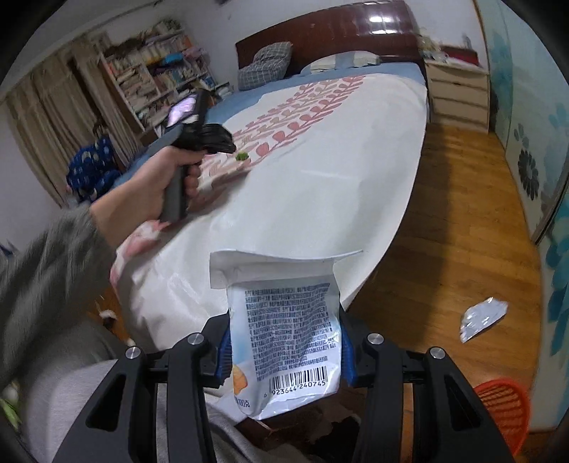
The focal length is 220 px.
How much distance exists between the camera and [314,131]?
421 millimetres

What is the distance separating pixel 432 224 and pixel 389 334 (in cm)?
46.8

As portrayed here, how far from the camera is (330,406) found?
318mm

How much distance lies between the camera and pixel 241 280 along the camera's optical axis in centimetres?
9.2

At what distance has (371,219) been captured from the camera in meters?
0.228

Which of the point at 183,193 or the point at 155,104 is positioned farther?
the point at 155,104

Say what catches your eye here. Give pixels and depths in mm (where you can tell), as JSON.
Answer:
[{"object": "silver wrapper", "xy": [481, 318]}, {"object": "green scrap", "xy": [242, 156], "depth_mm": 482}, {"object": "orange basket", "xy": [504, 406]}, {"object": "white snack bag", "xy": [284, 313], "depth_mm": 96}, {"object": "bookshelf", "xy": [156, 82], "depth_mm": 1589}, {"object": "nightstand", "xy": [456, 93]}]

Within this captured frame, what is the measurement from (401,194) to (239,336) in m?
0.262

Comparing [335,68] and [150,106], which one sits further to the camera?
[150,106]

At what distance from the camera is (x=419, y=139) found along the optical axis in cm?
33.3

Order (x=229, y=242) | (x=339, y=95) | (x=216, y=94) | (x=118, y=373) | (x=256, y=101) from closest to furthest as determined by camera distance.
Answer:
1. (x=118, y=373)
2. (x=229, y=242)
3. (x=339, y=95)
4. (x=256, y=101)
5. (x=216, y=94)

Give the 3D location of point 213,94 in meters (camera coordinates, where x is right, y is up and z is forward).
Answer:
(-0.828, 1.740, 2.009)

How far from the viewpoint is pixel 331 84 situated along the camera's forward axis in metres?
0.763

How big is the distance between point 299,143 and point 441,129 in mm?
1438

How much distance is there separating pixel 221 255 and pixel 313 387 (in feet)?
0.240

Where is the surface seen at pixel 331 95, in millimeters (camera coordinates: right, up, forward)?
(169, 546, 661)

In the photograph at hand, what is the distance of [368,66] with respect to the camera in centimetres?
100.1

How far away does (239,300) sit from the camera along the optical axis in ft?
0.291
